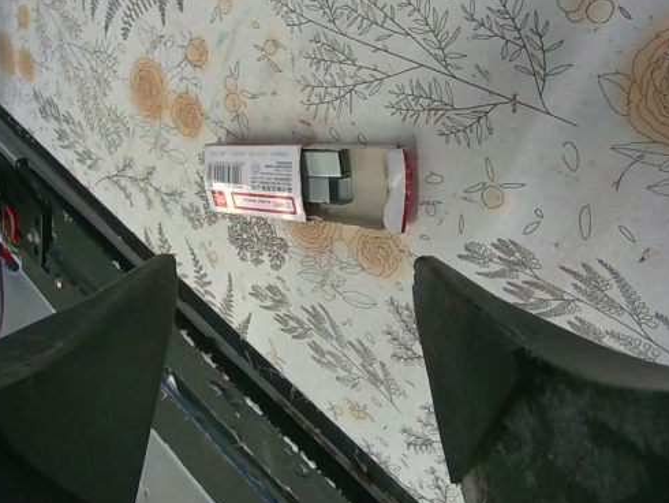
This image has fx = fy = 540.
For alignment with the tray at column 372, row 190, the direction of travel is right.
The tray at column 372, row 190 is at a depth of 25.1 centimetres.
